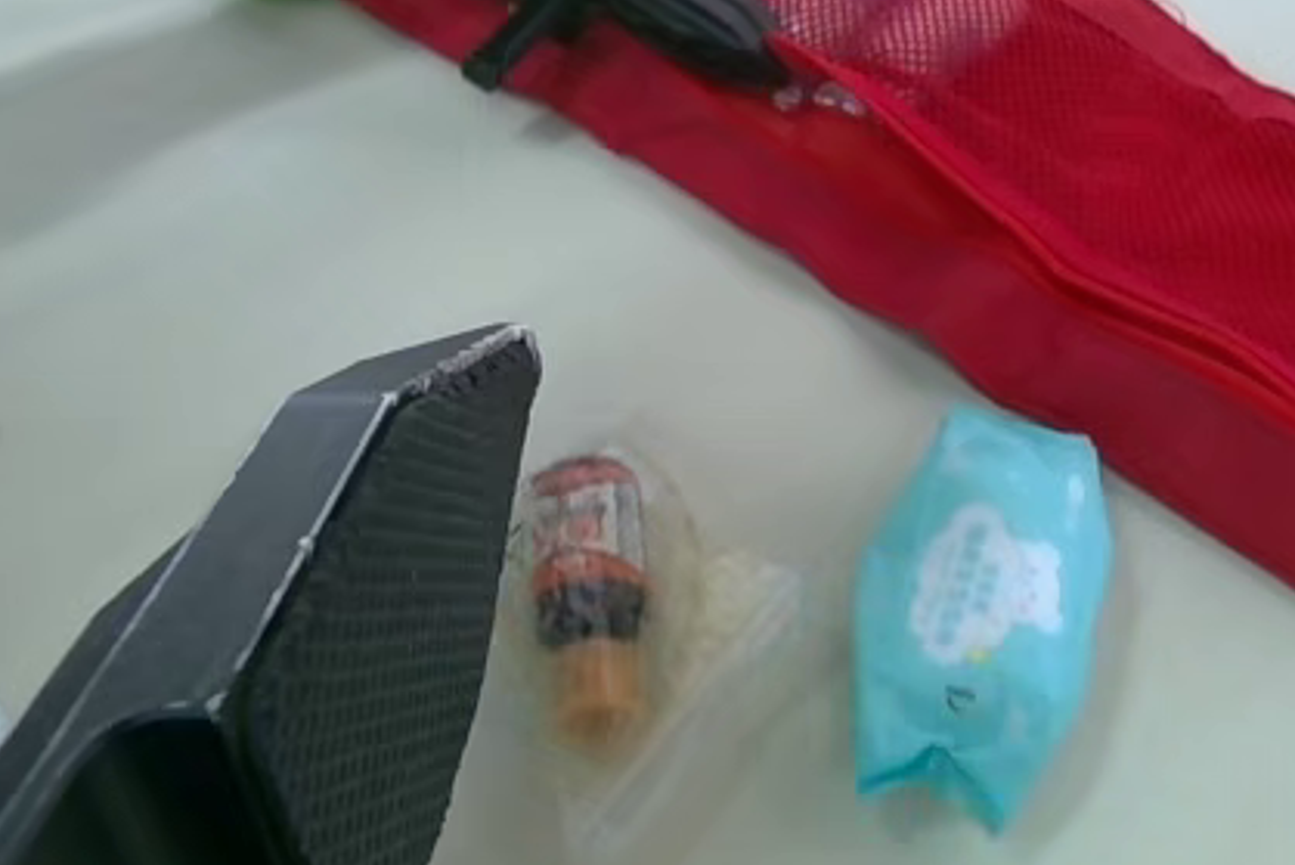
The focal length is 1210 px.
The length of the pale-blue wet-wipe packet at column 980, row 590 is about 88mm.
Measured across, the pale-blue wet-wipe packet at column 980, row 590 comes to 51mm.
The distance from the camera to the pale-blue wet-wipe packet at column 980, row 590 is 261mm.
